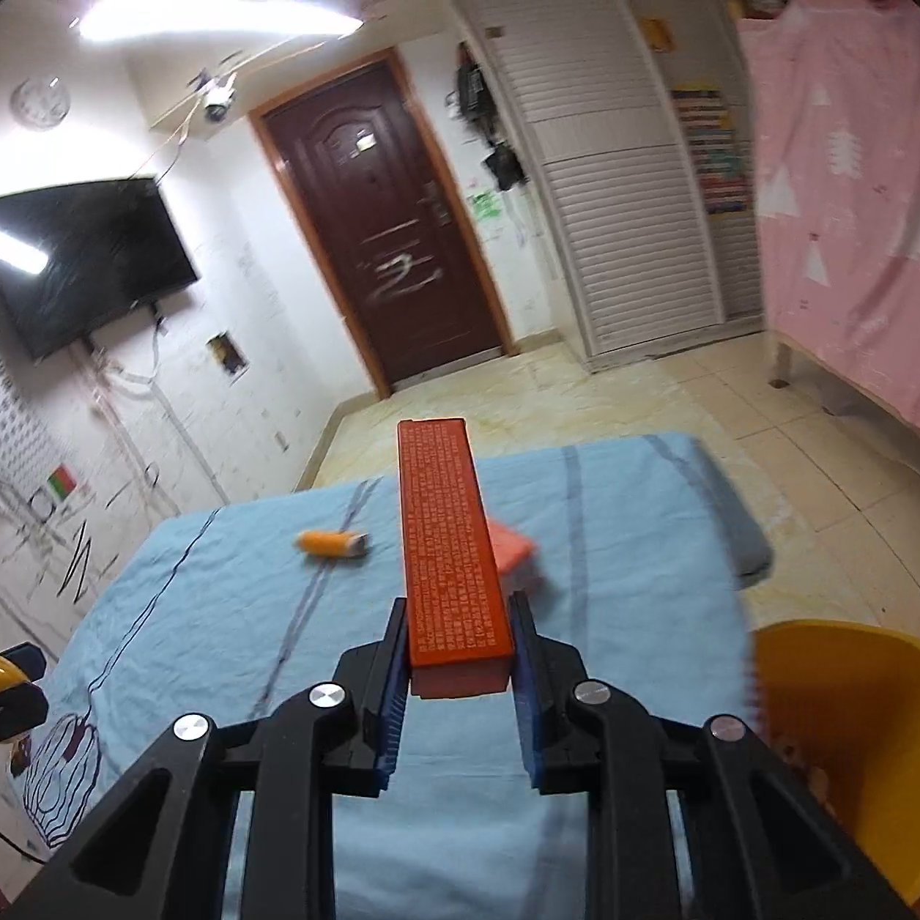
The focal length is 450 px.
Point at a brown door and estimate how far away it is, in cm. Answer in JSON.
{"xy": [383, 243], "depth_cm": 221.3}
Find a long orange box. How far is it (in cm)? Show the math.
Location: (449, 543)
Edges: (404, 560), (494, 555)
Size in pixels = √((494 - 404)² + (560 - 555)²) = 90 px
Real size ≈ 2.4 cm
Depth = focal length × real size / size in pixels = 450 × 2.4 / 90 = 12.0 cm
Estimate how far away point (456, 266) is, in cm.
230.4
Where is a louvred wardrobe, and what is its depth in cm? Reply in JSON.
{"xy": [632, 184], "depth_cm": 150.1}
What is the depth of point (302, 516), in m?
0.36
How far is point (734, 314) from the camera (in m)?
1.86
